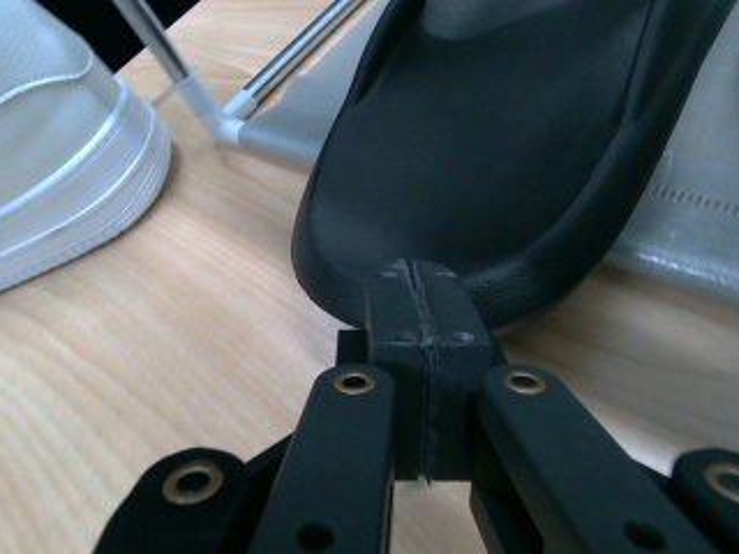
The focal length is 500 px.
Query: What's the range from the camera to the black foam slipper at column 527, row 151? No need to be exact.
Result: About 11 cm.
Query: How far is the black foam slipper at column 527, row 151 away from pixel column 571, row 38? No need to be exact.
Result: About 6 cm.
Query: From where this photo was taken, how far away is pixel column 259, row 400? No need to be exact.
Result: About 16 cm.
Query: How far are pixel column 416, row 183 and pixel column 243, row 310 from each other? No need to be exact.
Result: About 9 cm.
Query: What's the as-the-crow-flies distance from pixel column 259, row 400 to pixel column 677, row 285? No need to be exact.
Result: About 12 cm.
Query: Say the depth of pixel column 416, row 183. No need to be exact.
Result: About 12 cm.
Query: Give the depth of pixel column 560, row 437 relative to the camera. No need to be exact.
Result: About 6 cm.
